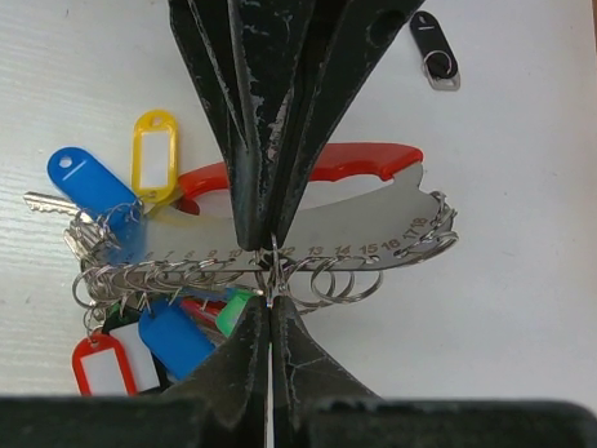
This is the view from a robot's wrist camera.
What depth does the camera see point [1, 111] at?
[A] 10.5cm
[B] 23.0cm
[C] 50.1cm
B
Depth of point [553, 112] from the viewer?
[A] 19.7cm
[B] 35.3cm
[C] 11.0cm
B
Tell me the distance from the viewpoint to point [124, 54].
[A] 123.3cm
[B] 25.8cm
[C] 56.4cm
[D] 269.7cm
B
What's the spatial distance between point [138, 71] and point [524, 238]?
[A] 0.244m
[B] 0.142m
A
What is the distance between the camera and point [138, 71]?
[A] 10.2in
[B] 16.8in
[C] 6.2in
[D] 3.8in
A
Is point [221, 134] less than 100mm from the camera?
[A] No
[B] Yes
A
